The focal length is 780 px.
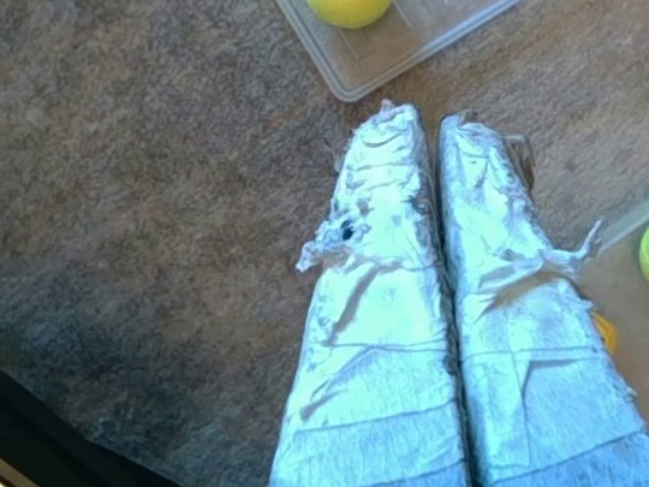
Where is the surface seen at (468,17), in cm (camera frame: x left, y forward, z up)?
(-10.5, 54.8, 16.5)

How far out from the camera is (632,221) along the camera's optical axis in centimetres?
55.1

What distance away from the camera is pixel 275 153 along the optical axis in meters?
0.579

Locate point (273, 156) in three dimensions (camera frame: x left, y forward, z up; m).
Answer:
(0.039, 0.579, 0.065)

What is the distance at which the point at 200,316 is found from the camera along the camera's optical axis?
59.2cm

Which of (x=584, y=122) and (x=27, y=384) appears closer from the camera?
(x=584, y=122)

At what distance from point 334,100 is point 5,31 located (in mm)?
258

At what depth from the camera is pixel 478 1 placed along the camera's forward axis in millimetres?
558

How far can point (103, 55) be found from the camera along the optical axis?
1.914ft

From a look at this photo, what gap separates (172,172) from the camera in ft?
1.922

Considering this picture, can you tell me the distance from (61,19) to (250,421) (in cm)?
33.8

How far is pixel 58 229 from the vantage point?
0.596 meters

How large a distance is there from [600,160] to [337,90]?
20.3 cm

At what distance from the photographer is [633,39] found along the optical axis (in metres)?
0.552

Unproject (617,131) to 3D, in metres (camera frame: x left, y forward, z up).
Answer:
(-0.218, 0.558, 0.083)

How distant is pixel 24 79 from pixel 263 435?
0.327 m

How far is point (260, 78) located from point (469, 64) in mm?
158

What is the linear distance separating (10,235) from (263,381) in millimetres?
224

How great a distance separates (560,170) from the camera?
1.848ft

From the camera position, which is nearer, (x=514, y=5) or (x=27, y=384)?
(x=514, y=5)
